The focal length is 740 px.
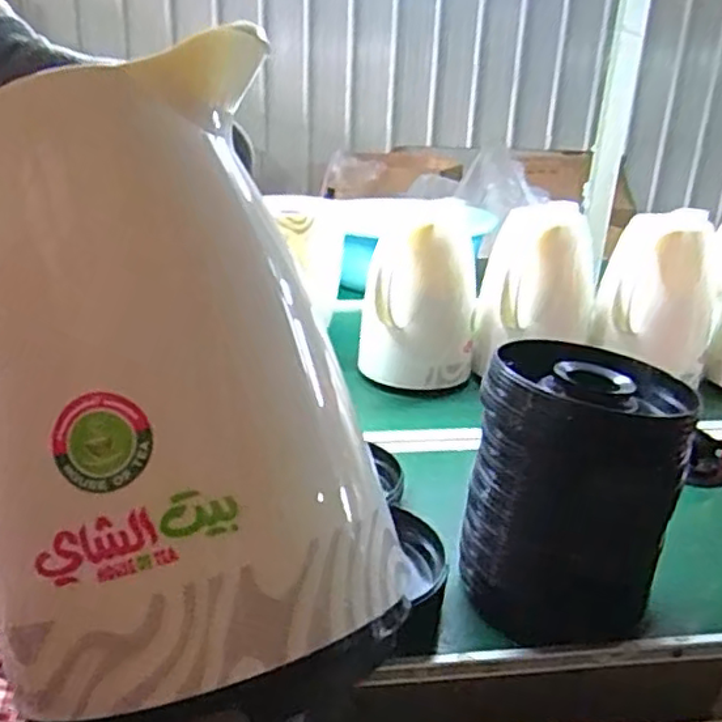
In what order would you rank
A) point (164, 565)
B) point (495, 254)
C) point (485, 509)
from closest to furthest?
point (164, 565) < point (485, 509) < point (495, 254)

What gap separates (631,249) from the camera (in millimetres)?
1010

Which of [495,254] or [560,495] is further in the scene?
[495,254]

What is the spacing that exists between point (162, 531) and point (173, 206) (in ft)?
0.439

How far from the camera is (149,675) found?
0.726 ft

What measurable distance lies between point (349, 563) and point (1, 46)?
26.8 cm

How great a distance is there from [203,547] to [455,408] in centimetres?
78.5

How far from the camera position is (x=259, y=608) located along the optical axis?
0.231 m

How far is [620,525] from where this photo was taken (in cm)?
55.5

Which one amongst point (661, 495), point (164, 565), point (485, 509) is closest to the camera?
point (164, 565)

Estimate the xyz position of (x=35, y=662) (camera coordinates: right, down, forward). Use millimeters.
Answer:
(-108, 101, 234)

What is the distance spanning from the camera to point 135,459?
22.9cm

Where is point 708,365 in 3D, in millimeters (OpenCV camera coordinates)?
(520, 12, 1147)

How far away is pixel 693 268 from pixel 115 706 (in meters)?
1.014

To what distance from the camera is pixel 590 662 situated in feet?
1.912

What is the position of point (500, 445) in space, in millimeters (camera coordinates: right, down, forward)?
(108, 69, 586)

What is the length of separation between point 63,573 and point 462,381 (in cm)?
87.7

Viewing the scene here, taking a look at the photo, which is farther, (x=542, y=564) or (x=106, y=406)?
(x=542, y=564)

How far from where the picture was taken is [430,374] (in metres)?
1.027

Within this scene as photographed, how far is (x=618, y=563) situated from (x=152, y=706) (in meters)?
0.430

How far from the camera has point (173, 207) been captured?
294 mm

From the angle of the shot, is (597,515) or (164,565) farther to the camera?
(597,515)

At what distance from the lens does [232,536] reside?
231 millimetres
